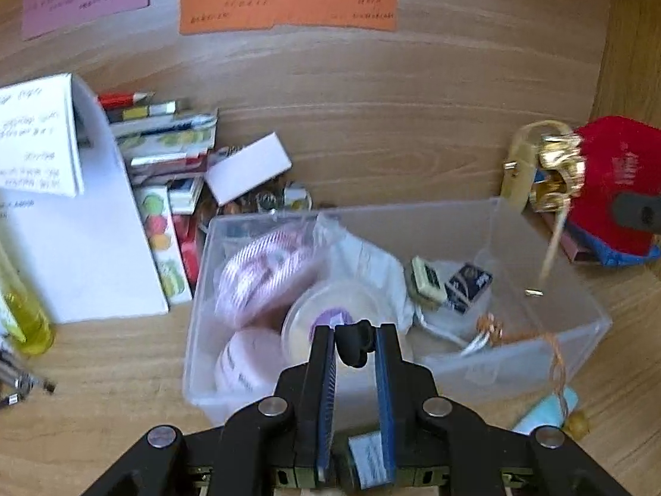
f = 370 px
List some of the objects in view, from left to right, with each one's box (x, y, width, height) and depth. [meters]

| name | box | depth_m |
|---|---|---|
| clear plastic bin | [183, 199, 428, 229] | 0.334 |
| round plastic container | [281, 279, 113, 97] | 0.204 |
| gold hair clip | [501, 120, 84, 177] | 0.165 |

